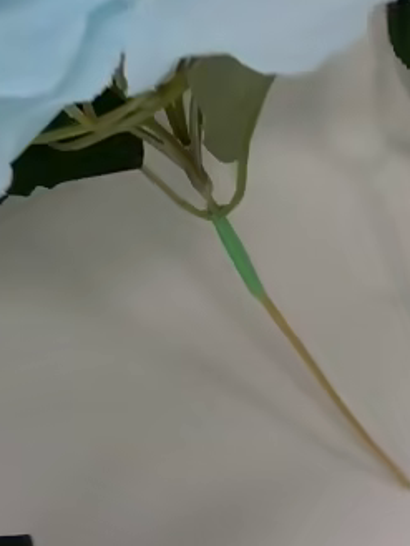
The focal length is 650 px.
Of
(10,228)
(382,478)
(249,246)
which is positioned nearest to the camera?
(10,228)

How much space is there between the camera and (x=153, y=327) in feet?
0.704

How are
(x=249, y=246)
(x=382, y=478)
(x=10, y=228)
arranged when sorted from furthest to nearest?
(x=382, y=478) > (x=249, y=246) > (x=10, y=228)

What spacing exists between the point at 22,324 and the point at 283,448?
110 millimetres

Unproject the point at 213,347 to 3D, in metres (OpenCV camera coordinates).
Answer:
(0.003, 0.025, 0.226)

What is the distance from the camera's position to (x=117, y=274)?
0.205m

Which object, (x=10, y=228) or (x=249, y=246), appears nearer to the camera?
(x=10, y=228)

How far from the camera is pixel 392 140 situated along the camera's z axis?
24.4cm

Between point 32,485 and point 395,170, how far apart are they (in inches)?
6.67

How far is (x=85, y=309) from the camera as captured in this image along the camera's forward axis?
0.665 ft

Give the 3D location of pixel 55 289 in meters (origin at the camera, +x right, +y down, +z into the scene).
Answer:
(-0.044, 0.005, 0.198)

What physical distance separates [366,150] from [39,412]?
0.146 meters

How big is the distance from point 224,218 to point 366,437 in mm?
114

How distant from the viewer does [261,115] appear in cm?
21.7

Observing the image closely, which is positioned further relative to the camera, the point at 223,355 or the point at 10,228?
the point at 223,355

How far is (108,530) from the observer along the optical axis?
0.221 metres

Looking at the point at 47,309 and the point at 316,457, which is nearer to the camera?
the point at 47,309

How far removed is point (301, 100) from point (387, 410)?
0.439 ft

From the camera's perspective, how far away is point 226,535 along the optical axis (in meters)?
0.244

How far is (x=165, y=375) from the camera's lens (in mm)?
220

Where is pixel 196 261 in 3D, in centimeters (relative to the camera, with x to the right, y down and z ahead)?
(-0.2, -0.4, 21.7)

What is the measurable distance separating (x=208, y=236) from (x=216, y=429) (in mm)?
69

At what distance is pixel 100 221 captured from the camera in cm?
20.0
